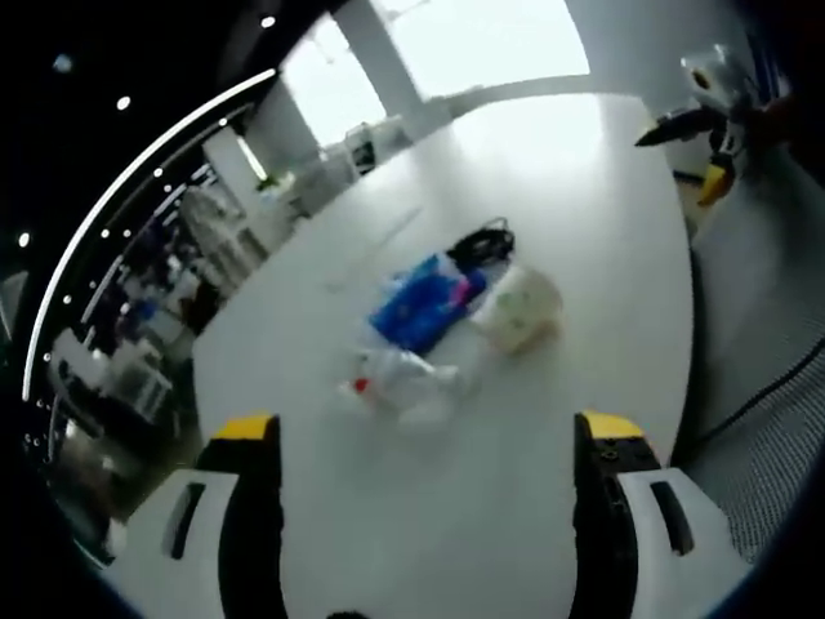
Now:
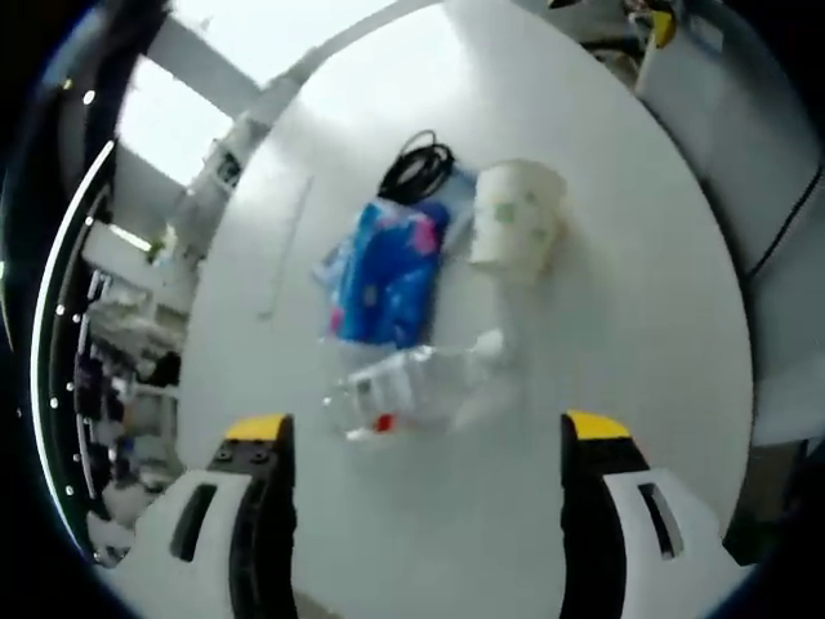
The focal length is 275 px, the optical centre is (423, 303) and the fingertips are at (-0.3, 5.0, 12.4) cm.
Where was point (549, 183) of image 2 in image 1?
[546, 293]
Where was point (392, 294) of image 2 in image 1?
[417, 318]
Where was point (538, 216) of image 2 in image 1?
[524, 310]
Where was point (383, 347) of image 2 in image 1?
[391, 344]
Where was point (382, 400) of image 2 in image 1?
[369, 371]
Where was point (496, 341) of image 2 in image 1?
[452, 372]
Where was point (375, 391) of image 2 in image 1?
[368, 363]
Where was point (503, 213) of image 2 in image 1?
[502, 298]
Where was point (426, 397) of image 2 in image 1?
[395, 384]
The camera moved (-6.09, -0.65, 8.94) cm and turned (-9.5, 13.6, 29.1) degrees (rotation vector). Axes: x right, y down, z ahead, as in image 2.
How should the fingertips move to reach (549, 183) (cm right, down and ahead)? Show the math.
In image 1: (546, 293)
Lens distortion: too large to triangulate
Depth: about 17.5 cm
Right of the camera: about 9.4 cm
Down from the camera: about -8.9 cm
Offset = (right, down, depth) - fingertips = (9.4, -8.9, 17.5) - (-0.3, 5.0, 12.4) = (9.7, -13.9, 5.1) cm
Between the fingers? no
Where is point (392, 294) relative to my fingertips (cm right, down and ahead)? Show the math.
In image 1: (417, 318)
Lens distortion: small
Corrected for the turn = (417, 318) rotated by (9.5, -13.6, -29.1) degrees = (350, 292)
Disparity in x = 350 - 392 = -42 px
Pixels from centre = 350 - 423 = -73 px
Depth = (focal length * move right - pixels from centre * move ahead) / disparity = (275 * (-6.09) - (-73) * 8.94) / (-42) = (-1674.75 - (-652.62)) / (-42) = -1022.13 / (-42) = 24.3 cm
Right of the camera = (x - centre x) * depth / focal length = (392 - 423) * 24.3 / 275 = -2.7 cm
Down from the camera = (y - centre y) * depth / focal length = (294 - 303) * 24.3 / 275 = -0.8 cm
Offset = (right, down, depth) - fingertips = (-2.7, -0.8, 24.3) - (-0.3, 5.0, 12.4) = (-2.4, -5.8, 11.9) cm
Between the fingers? no
